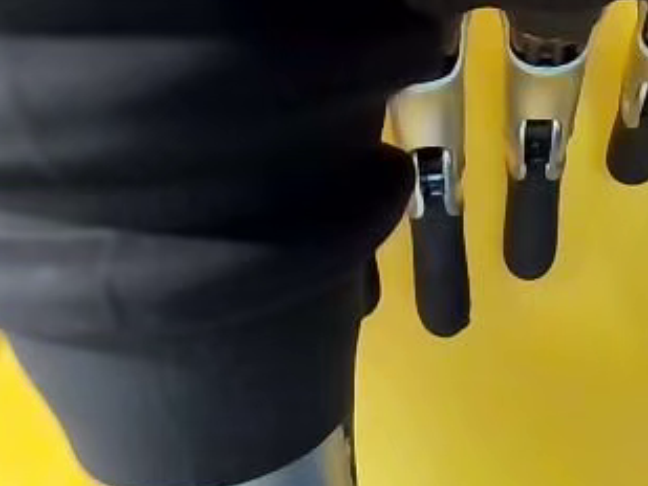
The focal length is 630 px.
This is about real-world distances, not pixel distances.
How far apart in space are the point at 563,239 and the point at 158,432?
12.0cm

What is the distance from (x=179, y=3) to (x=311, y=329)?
31 mm

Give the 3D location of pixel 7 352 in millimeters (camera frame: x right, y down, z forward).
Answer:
(-62, 23, 137)

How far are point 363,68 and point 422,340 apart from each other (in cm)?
11.3

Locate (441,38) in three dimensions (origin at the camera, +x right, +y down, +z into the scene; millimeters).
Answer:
(12, -20, 63)

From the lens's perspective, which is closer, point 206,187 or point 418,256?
point 206,187

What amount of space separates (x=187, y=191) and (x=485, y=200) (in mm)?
108

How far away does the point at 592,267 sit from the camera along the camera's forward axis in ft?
0.525

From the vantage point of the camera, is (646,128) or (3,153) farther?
(646,128)

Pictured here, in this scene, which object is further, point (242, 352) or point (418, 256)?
point (418, 256)

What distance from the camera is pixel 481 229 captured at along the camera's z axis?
0.152 metres

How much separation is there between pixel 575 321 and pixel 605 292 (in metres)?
0.011

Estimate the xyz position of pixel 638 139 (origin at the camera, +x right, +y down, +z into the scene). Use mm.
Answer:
(67, -23, 130)

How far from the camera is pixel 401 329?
15.9cm

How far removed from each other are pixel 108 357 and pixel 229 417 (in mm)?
13

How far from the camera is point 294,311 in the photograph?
6.2cm

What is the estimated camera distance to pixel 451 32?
6.8 centimetres

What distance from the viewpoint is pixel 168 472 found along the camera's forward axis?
6.6 cm

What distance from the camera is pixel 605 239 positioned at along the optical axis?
15.5 cm

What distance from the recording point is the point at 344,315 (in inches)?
2.62

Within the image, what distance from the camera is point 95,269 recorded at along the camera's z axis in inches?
2.26
